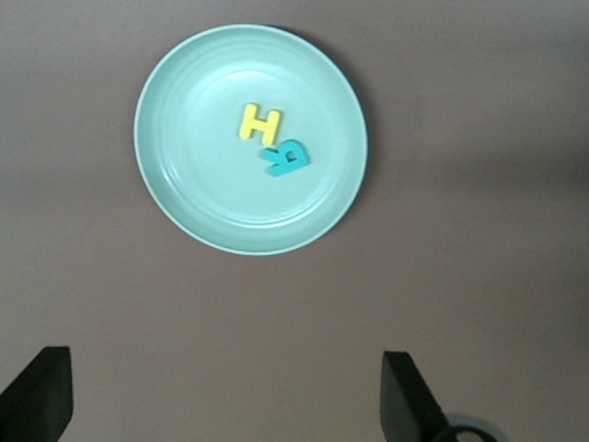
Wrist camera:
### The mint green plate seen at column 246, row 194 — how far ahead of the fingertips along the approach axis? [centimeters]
31.6 centimeters.

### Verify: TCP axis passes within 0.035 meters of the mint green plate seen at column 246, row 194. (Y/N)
Y.

